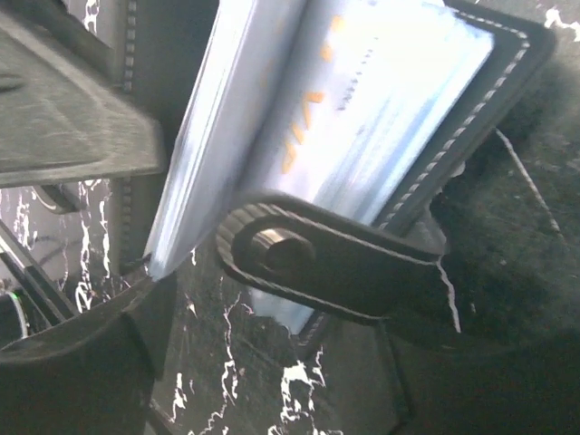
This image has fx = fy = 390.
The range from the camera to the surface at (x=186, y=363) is 0.23m.
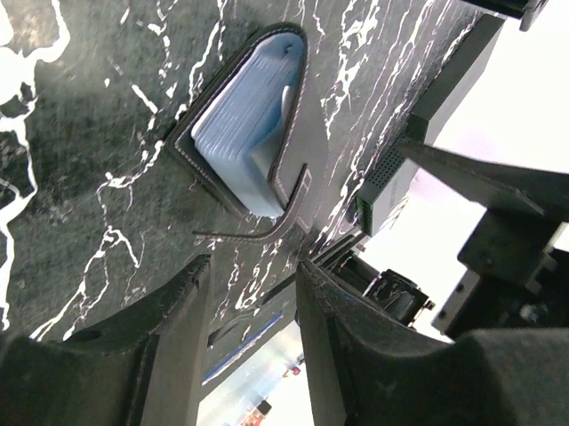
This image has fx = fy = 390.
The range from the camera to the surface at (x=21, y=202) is 0.12m.
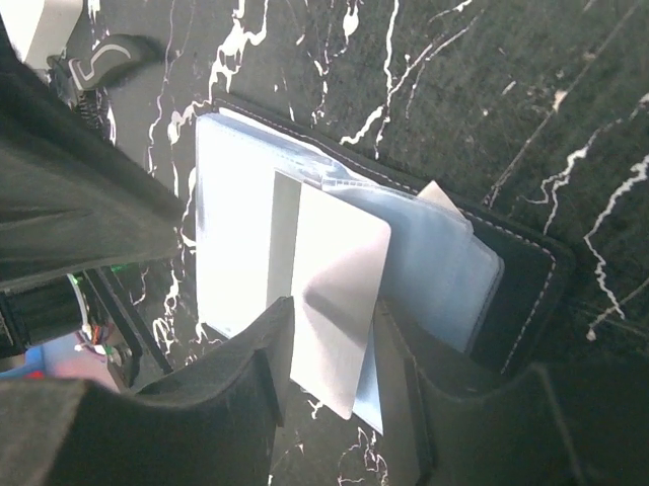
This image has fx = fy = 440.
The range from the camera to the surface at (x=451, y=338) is 0.12m.
